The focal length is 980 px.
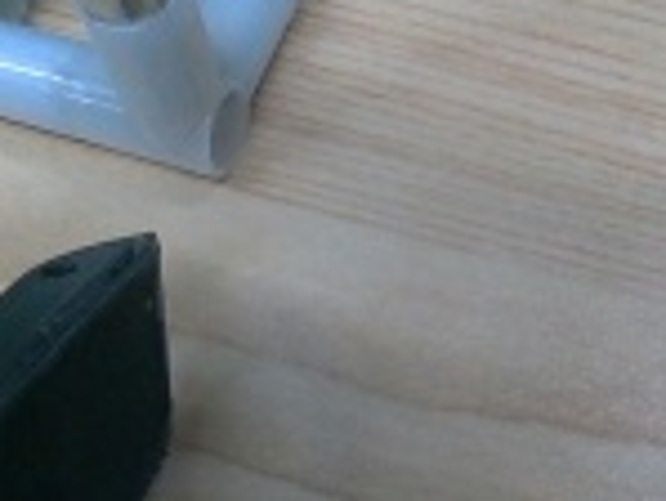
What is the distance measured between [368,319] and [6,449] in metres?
0.050

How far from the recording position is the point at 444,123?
0.120 metres

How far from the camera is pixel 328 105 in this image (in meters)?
0.123

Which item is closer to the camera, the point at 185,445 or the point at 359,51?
the point at 185,445

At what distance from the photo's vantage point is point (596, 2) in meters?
0.127

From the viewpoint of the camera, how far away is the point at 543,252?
11.0 centimetres

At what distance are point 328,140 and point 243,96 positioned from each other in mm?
12

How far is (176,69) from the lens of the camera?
10.2 cm

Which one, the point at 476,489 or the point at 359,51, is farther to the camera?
the point at 359,51

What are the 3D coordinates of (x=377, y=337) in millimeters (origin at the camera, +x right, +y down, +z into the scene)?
(5, 10, 107)

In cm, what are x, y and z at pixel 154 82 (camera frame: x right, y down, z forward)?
(-1.8, -1.7, 10.3)

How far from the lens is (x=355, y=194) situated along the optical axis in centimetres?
11.7

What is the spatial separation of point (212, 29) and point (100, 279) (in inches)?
1.73

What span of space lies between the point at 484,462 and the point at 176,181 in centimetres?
5.0

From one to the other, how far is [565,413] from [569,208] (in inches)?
1.00

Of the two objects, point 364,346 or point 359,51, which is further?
point 359,51

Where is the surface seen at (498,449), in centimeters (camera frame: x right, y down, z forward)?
(1.7, 2.1, 10.0)

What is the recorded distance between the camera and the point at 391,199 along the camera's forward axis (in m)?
0.116

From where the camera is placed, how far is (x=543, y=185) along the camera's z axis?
0.377 feet

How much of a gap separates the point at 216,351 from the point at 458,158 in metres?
0.037

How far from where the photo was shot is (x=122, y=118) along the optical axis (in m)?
0.115
